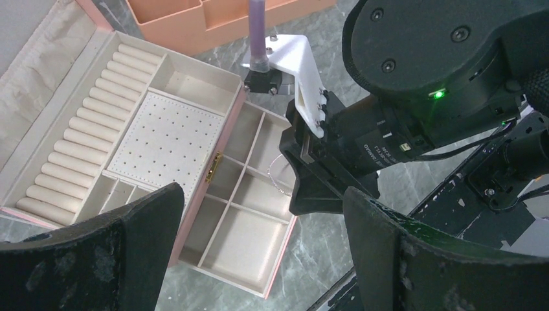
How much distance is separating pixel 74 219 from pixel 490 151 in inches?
22.44

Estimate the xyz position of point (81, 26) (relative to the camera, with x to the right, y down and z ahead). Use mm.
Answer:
(-217, -147, 312)

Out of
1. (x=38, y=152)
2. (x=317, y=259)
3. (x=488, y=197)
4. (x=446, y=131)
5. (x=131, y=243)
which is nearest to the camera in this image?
(x=131, y=243)

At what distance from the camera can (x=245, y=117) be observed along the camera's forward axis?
39.9 centimetres

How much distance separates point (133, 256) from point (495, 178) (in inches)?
19.58

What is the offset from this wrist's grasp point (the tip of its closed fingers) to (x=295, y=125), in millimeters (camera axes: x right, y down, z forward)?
(22, -41, 61)

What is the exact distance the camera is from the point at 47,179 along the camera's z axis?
0.291 m

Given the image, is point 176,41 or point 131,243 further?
point 176,41

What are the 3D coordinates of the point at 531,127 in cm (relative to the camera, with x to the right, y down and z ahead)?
(41.8, -4.8, 44.8)

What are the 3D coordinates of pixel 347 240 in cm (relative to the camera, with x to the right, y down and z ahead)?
(10.0, 11.3, 37.8)

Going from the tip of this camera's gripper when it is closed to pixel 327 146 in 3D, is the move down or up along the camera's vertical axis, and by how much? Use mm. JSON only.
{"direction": "up", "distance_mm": 25}

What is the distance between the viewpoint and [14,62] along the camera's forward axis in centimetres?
26.1

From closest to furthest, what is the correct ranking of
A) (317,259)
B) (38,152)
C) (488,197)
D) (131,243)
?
(131,243) < (38,152) < (317,259) < (488,197)

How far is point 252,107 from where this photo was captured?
0.384 metres

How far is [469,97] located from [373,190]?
11.7cm

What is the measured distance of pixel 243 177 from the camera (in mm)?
376

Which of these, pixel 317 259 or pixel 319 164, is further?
pixel 317 259

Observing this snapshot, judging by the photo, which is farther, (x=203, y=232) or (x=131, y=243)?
(x=203, y=232)

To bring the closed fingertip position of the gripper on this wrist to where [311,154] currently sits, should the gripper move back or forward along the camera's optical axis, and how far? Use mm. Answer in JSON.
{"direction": "forward", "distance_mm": 42}

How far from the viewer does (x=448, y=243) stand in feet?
0.246

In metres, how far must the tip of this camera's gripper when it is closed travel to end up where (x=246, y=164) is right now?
0.210

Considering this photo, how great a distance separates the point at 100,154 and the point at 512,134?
590mm

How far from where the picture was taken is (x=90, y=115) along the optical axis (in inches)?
12.41

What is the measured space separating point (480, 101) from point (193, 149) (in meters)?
0.259

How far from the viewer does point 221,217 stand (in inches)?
14.07

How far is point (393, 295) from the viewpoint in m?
0.085

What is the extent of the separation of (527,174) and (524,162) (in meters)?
0.020
